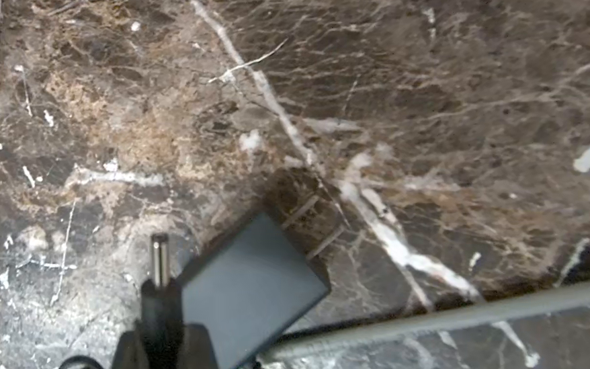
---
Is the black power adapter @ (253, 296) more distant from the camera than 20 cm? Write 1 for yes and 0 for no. 0
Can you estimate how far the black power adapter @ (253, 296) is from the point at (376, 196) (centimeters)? Approximately 5.8 cm.
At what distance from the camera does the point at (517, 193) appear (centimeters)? Approximately 18.7 cm.
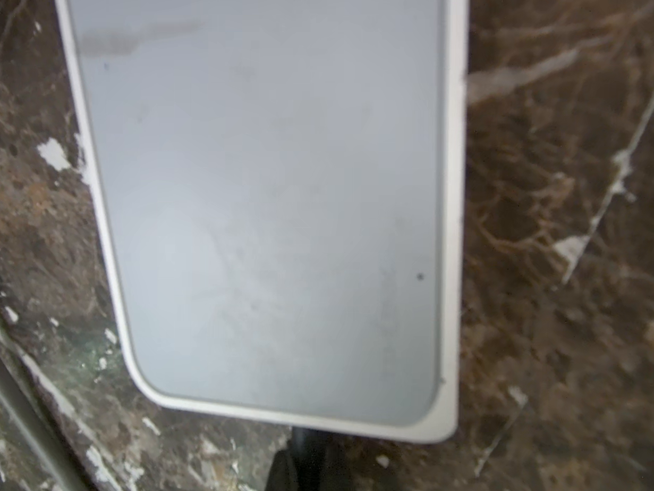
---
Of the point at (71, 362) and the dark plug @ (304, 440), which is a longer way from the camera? The point at (71, 362).
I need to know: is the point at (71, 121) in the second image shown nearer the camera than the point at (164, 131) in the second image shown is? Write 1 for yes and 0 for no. 0
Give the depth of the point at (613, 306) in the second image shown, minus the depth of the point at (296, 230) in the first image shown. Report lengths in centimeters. -11.8 cm.
